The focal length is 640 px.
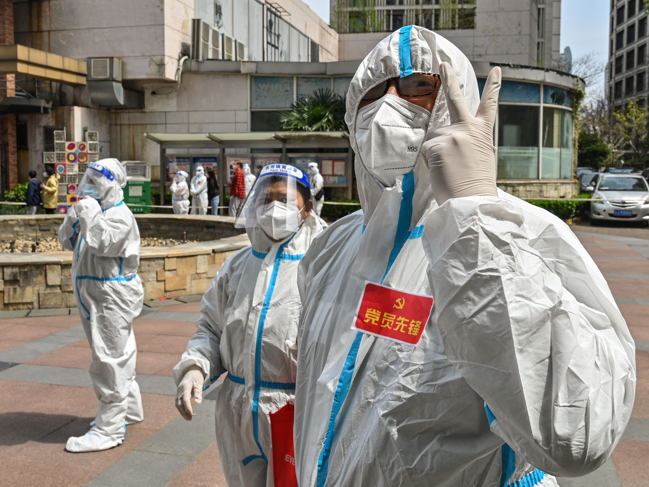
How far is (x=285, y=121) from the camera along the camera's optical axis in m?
22.7

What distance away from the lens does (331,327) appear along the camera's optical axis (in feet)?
5.37

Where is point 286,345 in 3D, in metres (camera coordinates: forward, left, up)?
(2.55, 0.15, -0.41)

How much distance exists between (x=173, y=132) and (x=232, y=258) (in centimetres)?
2163

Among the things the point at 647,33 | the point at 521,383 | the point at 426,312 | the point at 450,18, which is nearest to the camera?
the point at 521,383

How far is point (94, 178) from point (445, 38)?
3.97 metres

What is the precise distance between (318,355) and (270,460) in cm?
101

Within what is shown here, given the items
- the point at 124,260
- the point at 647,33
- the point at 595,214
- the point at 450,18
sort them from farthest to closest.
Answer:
the point at 647,33 → the point at 450,18 → the point at 595,214 → the point at 124,260

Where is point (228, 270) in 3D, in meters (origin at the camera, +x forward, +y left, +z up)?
(2.99, 0.45, -0.13)

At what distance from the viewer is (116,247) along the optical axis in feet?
15.3

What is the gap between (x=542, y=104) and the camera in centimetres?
2284

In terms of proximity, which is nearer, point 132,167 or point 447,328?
point 447,328

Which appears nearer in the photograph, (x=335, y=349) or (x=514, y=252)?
(x=514, y=252)

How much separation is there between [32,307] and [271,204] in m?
6.59

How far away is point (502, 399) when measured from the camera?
3.58 feet

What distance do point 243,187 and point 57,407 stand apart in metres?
12.7

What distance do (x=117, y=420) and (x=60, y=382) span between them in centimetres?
153

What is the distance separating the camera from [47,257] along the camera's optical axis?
8.46 m

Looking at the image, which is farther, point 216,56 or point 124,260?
point 216,56

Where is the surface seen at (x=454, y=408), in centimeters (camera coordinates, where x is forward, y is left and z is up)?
(126, -26, -32)

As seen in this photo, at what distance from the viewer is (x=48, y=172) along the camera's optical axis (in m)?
18.8

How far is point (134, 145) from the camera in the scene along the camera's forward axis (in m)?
23.8

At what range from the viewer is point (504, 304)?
1074mm
